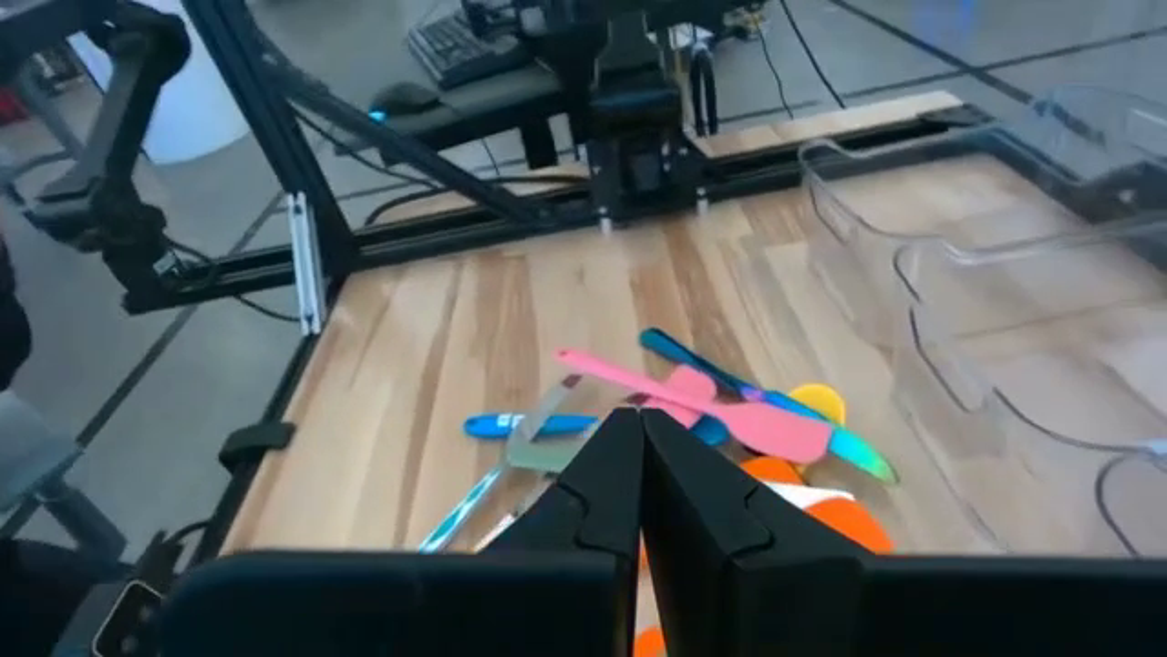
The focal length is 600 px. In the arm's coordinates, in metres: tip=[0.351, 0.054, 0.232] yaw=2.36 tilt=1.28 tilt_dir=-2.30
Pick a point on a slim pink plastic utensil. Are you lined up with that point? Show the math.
Slim pink plastic utensil: at (784, 435)
Where the gripper would land if lowered straight down: below the picture
Gap right in the picture ≈ 0.076 m
Gap up in the picture ≈ 0.184 m
Picture right, in the arm's axes = (cos(yaw), sin(yaw)) = (cos(2.36), sin(2.36)) = (-0.710, 0.704)
Picture up, in the arm's axes = (-sin(yaw), cos(yaw)) = (-0.704, -0.710)
Move = gap right × picture right + gap up × picture up = 0.076 × (-0.710, 0.704) + 0.184 × (-0.704, -0.710) = (-0.183, -0.077) m
Goal = tip + move = (0.351, 0.054) + (-0.183, -0.077) = (0.168, -0.023) m
Length of the move = √((-0.183)² + (-0.077)²) = 0.199 m
Lined up (within 0.02 m)? 0.199 ≥ 0.02, so no
